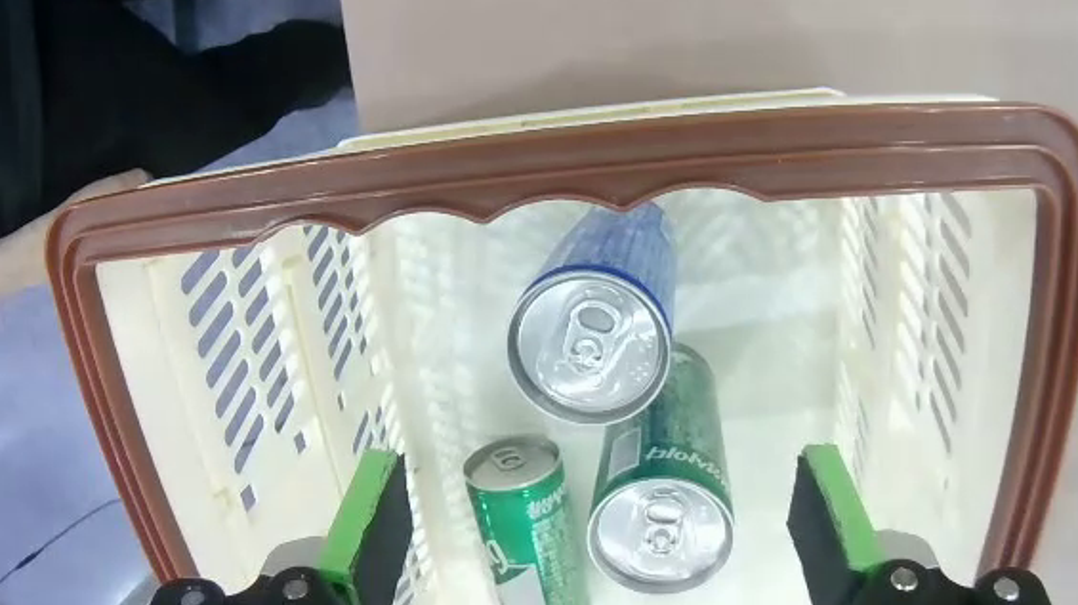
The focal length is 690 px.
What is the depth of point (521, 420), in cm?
36.9
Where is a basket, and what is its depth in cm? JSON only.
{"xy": [281, 319], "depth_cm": 26.2}
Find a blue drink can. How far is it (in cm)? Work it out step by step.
Position in the image: (590, 331)
Edge pixels: (515, 307), (672, 316)
Size in pixels = sqrt((672 - 515)^2 + (316 - 307)^2) = 157 px
Real size: about 4.8 cm
Depth = focal length * real size / size in pixels = 690 * 4.8 / 157 = 21.1 cm
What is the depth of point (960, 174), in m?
0.11
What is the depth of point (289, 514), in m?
0.25
